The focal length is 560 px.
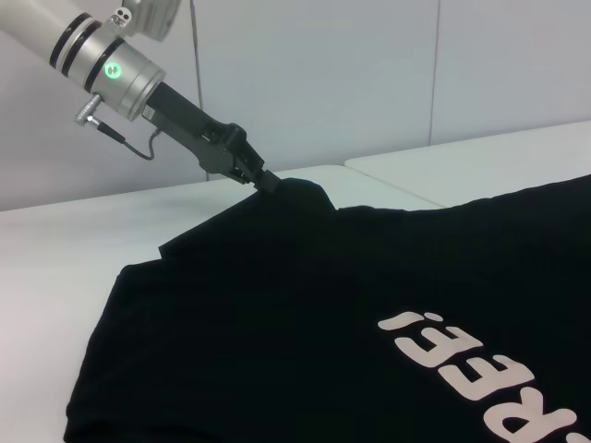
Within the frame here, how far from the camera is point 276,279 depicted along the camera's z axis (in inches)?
18.24

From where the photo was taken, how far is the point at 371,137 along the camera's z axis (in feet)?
2.976

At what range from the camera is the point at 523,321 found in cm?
40.1

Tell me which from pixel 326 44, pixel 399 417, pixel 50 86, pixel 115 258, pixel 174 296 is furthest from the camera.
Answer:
pixel 326 44

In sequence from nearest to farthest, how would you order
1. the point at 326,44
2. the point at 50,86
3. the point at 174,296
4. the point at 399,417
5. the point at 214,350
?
the point at 399,417 → the point at 214,350 → the point at 174,296 → the point at 50,86 → the point at 326,44

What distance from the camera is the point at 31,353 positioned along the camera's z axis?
38.6cm

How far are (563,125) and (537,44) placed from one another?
178mm

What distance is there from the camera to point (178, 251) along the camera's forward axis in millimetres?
508

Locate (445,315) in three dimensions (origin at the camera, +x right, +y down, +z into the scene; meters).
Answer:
(0.105, 0.067, 0.408)

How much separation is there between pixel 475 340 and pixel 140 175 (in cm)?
53.2

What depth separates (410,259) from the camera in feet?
1.643

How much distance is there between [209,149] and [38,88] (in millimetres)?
276

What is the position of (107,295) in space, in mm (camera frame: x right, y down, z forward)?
(-159, 60, 463)

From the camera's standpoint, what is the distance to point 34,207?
686mm

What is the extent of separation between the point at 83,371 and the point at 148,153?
1.478 feet

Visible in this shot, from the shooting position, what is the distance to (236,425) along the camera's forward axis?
30.2cm

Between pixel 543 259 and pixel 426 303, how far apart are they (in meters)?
0.144

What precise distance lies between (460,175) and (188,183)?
0.380 meters

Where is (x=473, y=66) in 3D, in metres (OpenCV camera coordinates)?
(0.289, -0.262, 0.946)

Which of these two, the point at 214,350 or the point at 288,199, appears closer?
the point at 214,350

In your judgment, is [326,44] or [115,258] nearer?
[115,258]

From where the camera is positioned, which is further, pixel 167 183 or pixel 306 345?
pixel 167 183

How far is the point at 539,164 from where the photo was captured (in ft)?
2.690
